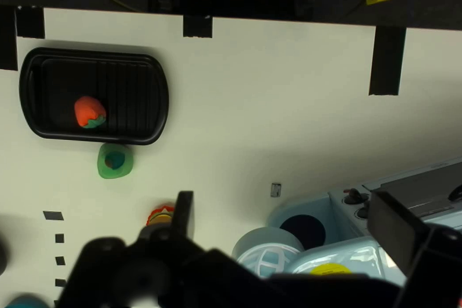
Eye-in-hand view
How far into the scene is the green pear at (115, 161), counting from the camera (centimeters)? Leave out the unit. 53.4
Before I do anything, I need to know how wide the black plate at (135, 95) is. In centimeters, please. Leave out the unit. 15.4
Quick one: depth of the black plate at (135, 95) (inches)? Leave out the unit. 22.4
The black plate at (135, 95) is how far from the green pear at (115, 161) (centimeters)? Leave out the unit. 12.3
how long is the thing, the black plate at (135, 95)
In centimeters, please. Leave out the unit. 26.2
